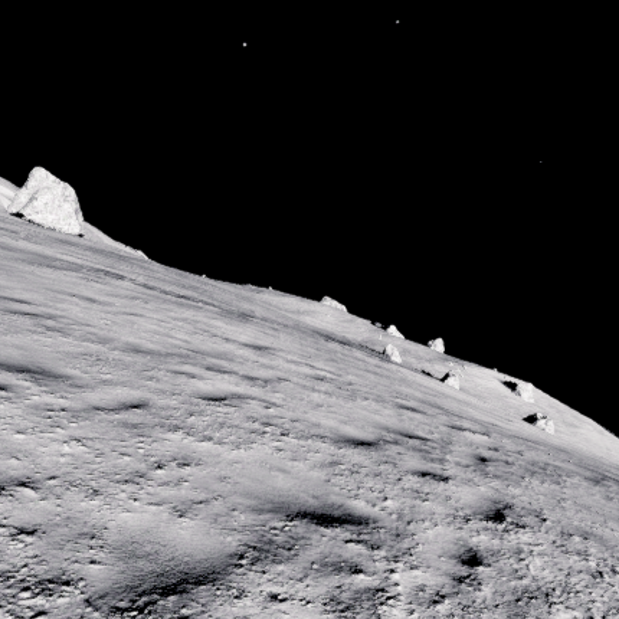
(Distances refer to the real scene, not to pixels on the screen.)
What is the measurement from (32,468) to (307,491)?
2442 mm

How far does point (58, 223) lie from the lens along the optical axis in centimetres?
5397

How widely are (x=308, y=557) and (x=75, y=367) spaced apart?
14.5 feet

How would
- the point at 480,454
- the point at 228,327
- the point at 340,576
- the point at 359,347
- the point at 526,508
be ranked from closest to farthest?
the point at 340,576, the point at 526,508, the point at 480,454, the point at 228,327, the point at 359,347

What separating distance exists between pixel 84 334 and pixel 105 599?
6340mm

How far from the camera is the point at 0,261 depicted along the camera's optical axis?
12962mm

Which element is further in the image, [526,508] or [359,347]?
[359,347]

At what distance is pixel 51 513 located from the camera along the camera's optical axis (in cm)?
325

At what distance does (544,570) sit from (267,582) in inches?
116

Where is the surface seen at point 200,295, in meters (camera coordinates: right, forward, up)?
(-4.26, 18.84, 0.38)

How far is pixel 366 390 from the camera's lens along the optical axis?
10902 millimetres

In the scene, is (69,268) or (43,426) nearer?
(43,426)

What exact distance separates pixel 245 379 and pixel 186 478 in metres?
4.24

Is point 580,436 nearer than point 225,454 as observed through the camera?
No

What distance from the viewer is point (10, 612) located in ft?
7.79

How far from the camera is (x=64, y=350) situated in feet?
22.9

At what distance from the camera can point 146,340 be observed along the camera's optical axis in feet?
30.2

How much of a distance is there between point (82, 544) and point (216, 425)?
9.05 ft

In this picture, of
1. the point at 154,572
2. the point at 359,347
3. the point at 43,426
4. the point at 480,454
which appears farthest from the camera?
the point at 359,347

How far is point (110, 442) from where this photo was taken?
14.9 feet

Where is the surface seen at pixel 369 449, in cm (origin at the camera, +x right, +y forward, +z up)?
(88, 650, -209)

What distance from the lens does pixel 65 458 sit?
4.02 metres

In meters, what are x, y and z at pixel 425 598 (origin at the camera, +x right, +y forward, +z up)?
(0.90, 3.31, -2.26)
